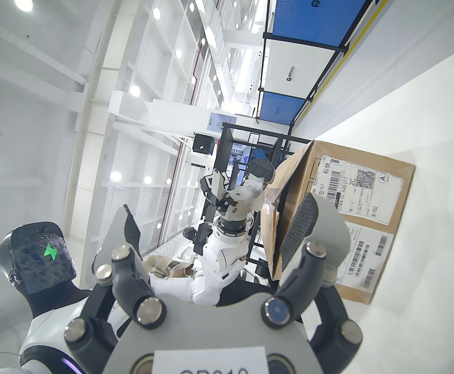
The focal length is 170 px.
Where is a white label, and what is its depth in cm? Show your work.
Position in the image: (360, 191)
Opposite edges: (314, 178), (396, 202)
Size in pixels = sqrt((396 - 314)**2 + (202 - 178)**2) = 85 px
Real size ~ 12.7 cm
Distance from the camera = focal length * real size / size in pixels = 170 * 12.7 / 85 = 25.4 cm
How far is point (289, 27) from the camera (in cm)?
217.6
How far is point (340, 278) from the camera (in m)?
0.256
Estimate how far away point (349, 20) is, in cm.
184.3
